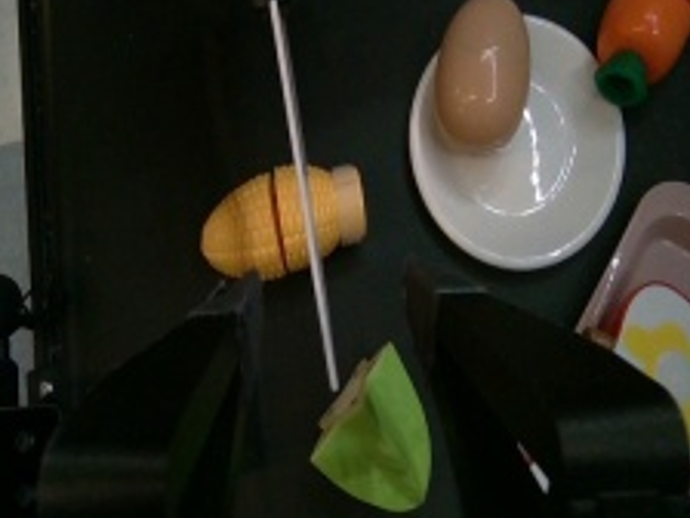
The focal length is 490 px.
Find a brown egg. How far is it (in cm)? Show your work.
Location: (475, 66)
Edge pixels: (435, 70), (528, 70)
Apparent size = 528 - 435 = 93 px
Physical size: about 4.0 cm
Distance from the camera = focal length * physical size / apparent size = 490 * 4.0 / 93 = 21.1 cm
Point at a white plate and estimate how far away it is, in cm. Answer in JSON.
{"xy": [546, 177], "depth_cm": 23.7}
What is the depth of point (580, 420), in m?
0.072
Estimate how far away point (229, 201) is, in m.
0.251
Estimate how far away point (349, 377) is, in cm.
23.8
